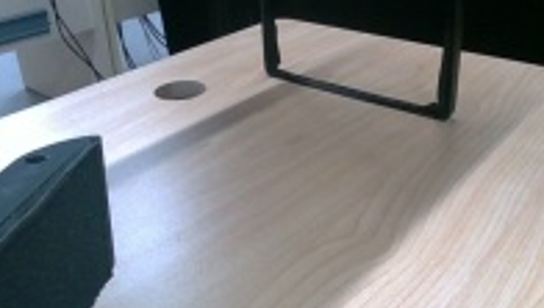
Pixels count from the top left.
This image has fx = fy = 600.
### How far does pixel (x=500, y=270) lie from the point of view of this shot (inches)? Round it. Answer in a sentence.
The camera is separated from pixel (x=500, y=270) by 15 in.

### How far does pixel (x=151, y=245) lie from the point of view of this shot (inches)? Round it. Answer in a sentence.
The camera is separated from pixel (x=151, y=245) by 17 in.

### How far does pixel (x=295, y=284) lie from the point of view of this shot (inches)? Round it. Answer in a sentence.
The camera is separated from pixel (x=295, y=284) by 15 in.

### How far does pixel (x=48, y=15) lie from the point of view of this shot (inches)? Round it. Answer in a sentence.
The camera is separated from pixel (x=48, y=15) by 70 in.

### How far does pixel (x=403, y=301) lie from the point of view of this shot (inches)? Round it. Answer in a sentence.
The camera is separated from pixel (x=403, y=301) by 14 in.

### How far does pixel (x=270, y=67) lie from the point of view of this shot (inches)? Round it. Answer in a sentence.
The camera is separated from pixel (x=270, y=67) by 28 in.

